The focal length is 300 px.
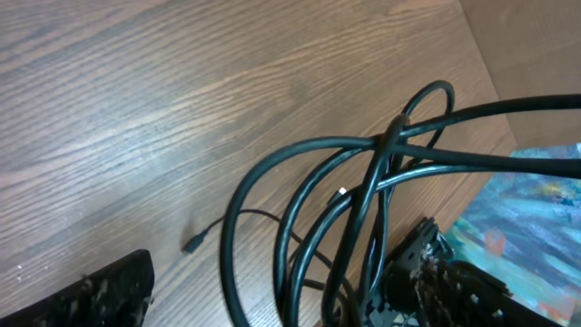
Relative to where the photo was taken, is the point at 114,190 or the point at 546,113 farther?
the point at 546,113

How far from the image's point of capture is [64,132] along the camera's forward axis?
11.90 inches

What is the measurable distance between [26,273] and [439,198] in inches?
24.34

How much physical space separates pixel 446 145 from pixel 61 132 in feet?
2.062

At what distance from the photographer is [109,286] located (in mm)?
72

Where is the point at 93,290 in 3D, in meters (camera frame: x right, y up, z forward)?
(-0.046, -0.029, 0.067)

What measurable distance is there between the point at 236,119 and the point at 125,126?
0.428 ft

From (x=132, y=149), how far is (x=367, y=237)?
360 millimetres

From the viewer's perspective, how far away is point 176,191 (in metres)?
0.348

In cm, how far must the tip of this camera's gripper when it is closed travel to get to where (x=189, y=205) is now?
28.6

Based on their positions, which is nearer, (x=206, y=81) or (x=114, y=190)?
(x=114, y=190)

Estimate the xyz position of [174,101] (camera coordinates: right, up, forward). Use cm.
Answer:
(-14.2, 7.6, 35.7)

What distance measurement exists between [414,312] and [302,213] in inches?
8.02

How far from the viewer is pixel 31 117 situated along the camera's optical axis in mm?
291

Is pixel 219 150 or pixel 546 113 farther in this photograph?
pixel 546 113

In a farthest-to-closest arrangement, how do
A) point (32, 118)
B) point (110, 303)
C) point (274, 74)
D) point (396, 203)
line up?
point (396, 203) > point (274, 74) > point (32, 118) > point (110, 303)

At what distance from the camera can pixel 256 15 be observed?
1.385 ft

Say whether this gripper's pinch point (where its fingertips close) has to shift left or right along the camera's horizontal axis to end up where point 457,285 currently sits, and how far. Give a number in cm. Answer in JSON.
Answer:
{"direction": "right", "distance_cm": 4.4}

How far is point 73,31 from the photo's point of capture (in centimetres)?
31.5

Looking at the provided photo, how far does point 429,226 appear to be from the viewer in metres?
0.523

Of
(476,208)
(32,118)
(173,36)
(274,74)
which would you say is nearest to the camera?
(32,118)

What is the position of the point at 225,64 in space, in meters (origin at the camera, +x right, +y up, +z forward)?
(-0.088, 0.133, 0.393)

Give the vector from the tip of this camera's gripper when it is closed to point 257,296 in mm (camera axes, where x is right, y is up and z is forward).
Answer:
(-43, -138, 286)

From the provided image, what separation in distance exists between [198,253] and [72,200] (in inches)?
5.66

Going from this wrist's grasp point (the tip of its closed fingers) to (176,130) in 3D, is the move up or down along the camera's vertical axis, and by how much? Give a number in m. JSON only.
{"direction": "up", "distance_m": 0.074}

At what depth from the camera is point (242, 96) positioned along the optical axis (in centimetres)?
40.0

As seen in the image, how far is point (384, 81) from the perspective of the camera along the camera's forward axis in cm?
53.3
